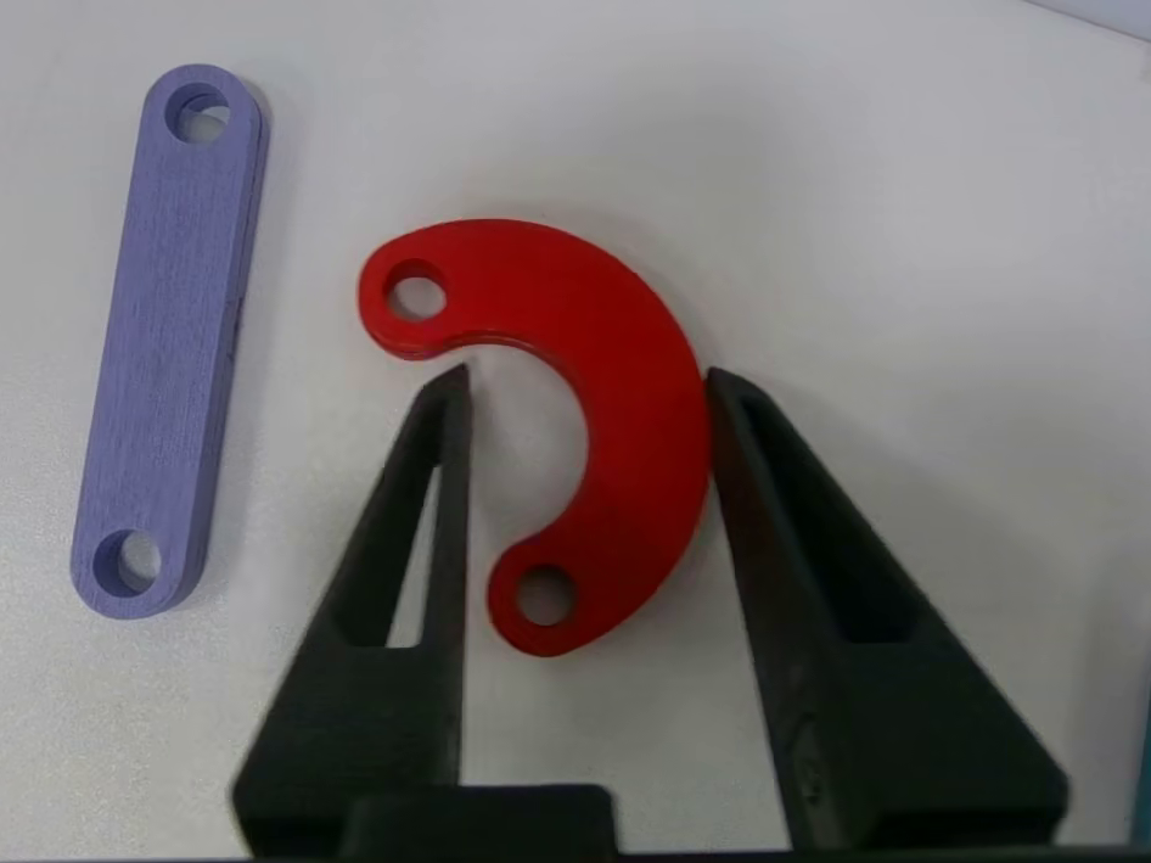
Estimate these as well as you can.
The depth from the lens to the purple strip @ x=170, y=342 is 12.1 centimetres.
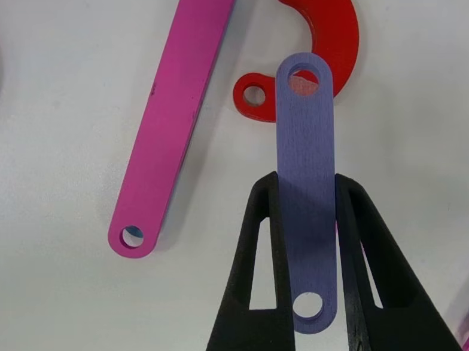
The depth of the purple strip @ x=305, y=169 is 12.0 centimetres.
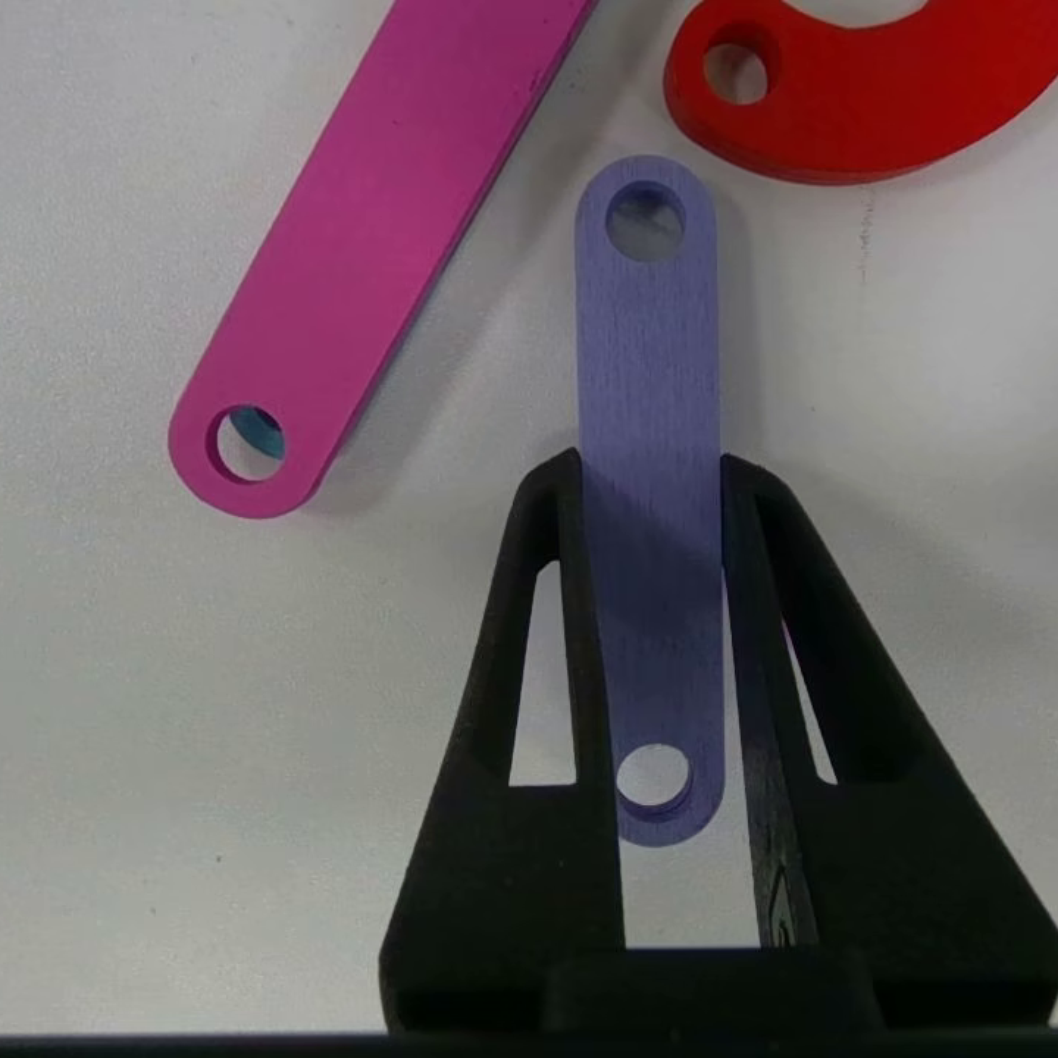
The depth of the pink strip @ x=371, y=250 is 11.5 centimetres.
